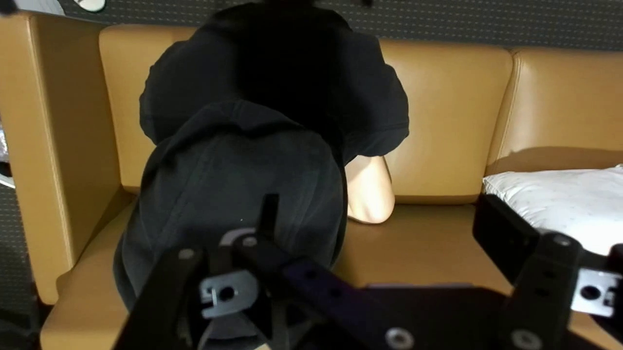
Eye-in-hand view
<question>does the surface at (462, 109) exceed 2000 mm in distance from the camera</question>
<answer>no</answer>
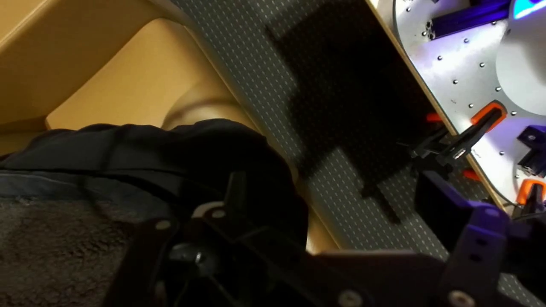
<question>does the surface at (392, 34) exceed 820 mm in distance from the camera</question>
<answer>no</answer>
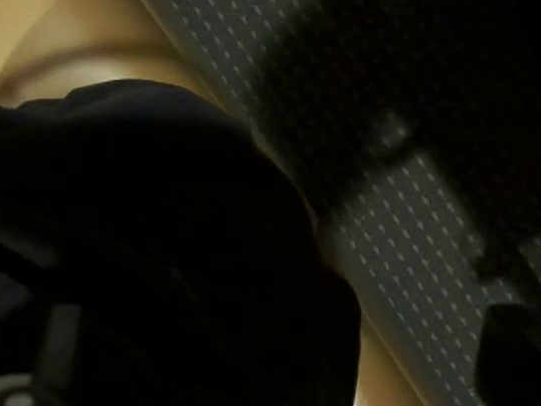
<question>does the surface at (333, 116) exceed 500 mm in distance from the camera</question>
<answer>yes</answer>
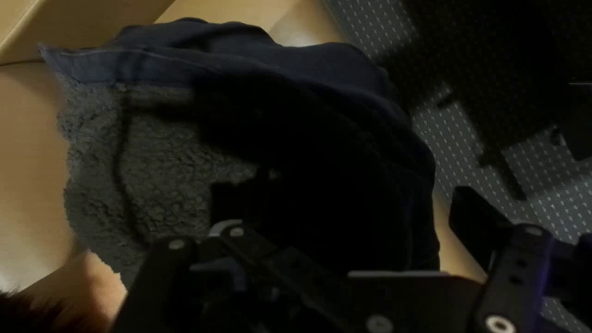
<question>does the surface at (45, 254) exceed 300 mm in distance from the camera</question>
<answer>yes</answer>
